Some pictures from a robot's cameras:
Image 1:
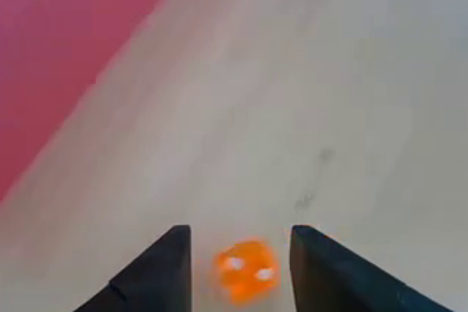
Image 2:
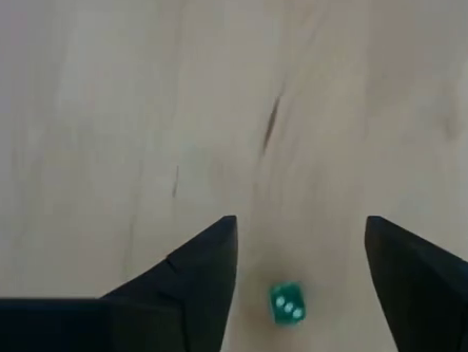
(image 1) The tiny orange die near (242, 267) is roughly 1.9 cm across.
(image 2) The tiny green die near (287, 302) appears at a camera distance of 15.9 cm.
